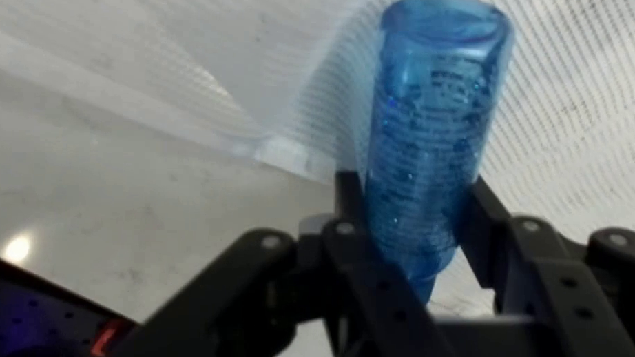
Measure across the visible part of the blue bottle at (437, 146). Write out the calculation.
Real span ~ 3.0 cm
Edges: (370, 129), (479, 158)
Span in pixels = sqrt((479 - 370)**2 + (158 - 129)**2) = 113 px
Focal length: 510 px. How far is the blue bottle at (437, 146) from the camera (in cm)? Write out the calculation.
Distance = focal length * real span / span in pixels = 510 * 3.0 / 113 = 13.5 cm
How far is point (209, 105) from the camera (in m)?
0.15
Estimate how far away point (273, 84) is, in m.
0.15
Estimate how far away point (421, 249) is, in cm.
14.9
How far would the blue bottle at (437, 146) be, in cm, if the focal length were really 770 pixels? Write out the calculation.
Distance = focal length * real span / span in pixels = 770 * 3.0 / 113 = 20.4 cm
